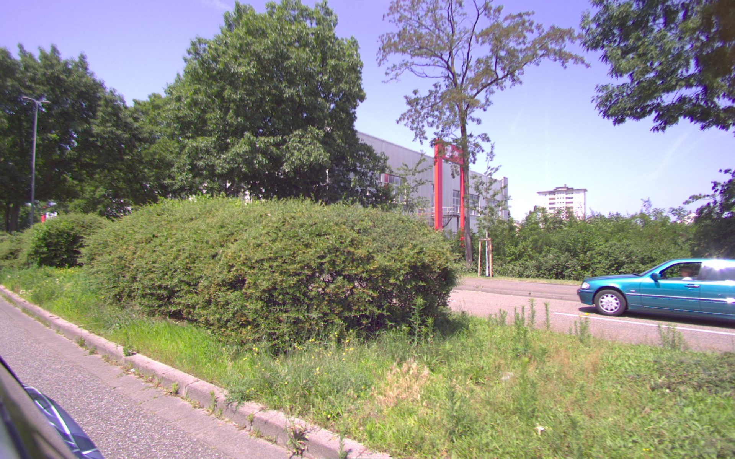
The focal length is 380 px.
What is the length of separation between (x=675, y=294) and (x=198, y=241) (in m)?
9.56

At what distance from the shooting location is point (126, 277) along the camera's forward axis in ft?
21.4

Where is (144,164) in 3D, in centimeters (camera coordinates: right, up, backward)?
(-2162, 617, -3799)

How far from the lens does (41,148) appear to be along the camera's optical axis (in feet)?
88.8

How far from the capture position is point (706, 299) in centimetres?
787

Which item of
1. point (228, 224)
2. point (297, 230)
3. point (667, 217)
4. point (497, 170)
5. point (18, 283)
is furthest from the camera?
point (667, 217)

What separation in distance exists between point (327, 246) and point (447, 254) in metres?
1.43

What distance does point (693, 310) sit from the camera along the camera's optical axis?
26.3 feet

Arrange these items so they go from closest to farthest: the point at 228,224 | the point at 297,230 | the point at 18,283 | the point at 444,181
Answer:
the point at 297,230 < the point at 228,224 < the point at 18,283 < the point at 444,181

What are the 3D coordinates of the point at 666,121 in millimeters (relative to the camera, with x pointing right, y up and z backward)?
(10191, 3467, -12761)

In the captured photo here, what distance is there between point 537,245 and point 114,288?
26.1 metres

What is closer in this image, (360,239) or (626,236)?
(360,239)

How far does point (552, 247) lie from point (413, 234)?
23.1 meters

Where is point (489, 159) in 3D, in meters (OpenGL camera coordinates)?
(6.16, 3.23, -18.37)

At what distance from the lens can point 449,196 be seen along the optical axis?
51.4 meters

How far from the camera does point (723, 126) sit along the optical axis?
12.1m

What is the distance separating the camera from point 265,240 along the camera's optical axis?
4.45 meters

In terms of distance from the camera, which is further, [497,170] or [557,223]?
[557,223]

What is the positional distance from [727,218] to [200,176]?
27626 millimetres

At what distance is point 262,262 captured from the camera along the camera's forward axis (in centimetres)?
439

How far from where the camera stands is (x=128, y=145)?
2745cm

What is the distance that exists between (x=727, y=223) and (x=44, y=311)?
21852 millimetres

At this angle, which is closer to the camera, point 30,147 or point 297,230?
point 297,230
